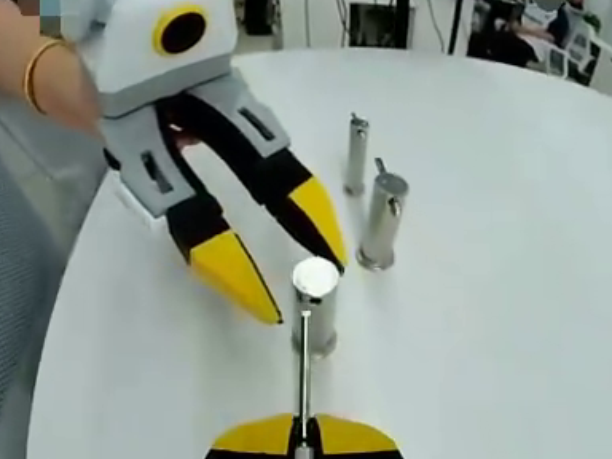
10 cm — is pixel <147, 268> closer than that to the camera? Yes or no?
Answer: No.
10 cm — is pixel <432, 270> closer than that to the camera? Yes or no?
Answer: No.
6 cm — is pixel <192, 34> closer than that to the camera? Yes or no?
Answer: No.
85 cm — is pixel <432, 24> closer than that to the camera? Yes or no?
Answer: No.
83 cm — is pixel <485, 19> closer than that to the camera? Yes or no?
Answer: No.
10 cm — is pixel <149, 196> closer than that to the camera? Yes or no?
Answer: No.
